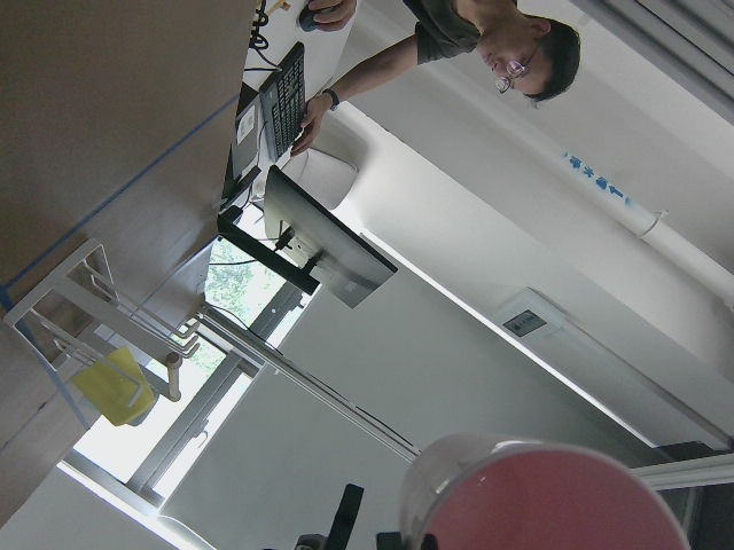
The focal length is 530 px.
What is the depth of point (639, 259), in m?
2.473
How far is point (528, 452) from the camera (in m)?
0.186
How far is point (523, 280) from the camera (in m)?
2.598
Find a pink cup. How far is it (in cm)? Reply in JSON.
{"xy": [479, 492], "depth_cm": 21.8}
